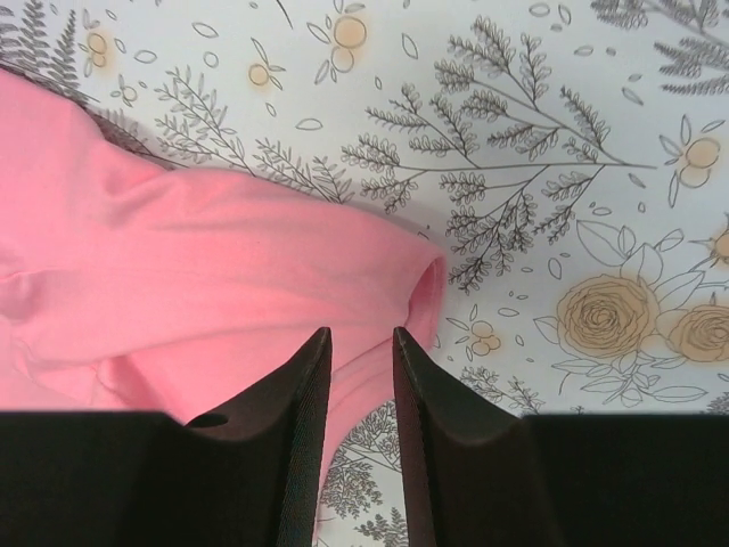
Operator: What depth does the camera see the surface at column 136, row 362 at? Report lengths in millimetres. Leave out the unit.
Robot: 249
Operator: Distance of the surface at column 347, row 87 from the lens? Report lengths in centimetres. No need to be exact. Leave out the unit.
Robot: 18
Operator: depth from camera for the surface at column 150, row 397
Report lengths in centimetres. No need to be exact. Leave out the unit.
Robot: 25
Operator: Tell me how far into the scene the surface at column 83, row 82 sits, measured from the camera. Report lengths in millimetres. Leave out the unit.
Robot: 206
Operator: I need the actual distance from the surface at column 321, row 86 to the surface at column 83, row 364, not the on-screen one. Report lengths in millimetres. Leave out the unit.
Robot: 206
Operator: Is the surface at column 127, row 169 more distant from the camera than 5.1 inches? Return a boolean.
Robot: True
